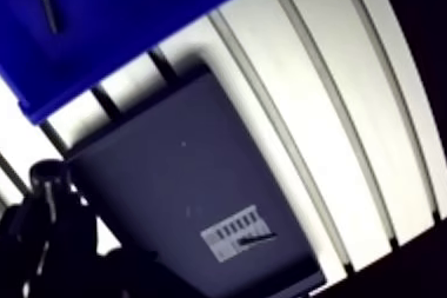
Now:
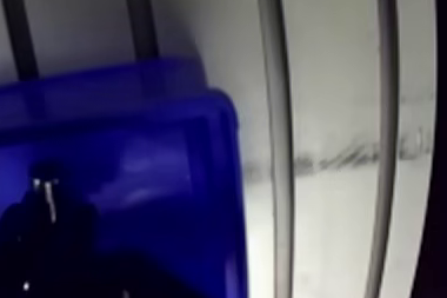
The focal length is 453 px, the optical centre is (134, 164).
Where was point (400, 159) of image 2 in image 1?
out of view
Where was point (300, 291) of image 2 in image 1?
out of view
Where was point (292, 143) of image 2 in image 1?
out of view
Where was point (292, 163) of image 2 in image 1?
out of view
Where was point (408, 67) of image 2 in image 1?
out of view
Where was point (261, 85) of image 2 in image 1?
out of view
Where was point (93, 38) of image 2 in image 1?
out of view
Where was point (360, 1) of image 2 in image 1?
out of view
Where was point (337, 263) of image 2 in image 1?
out of view
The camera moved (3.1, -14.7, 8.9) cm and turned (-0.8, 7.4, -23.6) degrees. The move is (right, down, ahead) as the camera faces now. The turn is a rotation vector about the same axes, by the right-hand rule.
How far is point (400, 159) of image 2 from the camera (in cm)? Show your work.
Match in image 1: out of view, so can't triangulate
Depth ≈ 17.8 cm
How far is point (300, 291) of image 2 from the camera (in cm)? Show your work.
Match in image 1: out of view, so can't triangulate
Depth ≈ 20.9 cm
